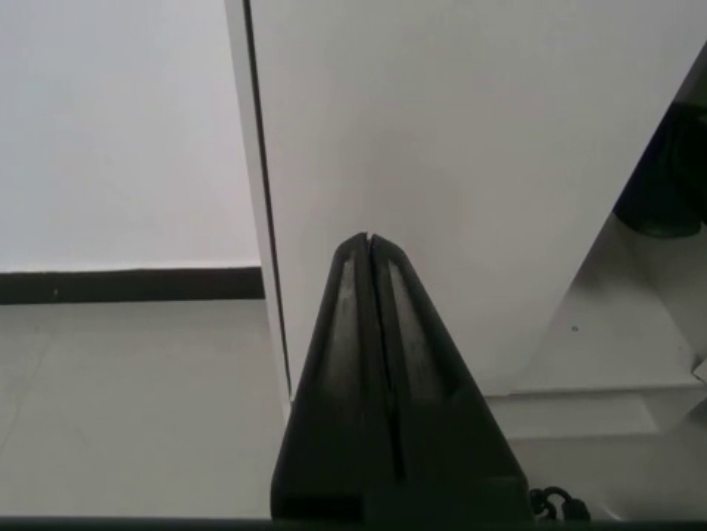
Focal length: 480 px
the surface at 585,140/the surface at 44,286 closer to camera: the surface at 585,140
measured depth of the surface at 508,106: 10.4 inches
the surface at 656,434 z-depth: 24.1 inches
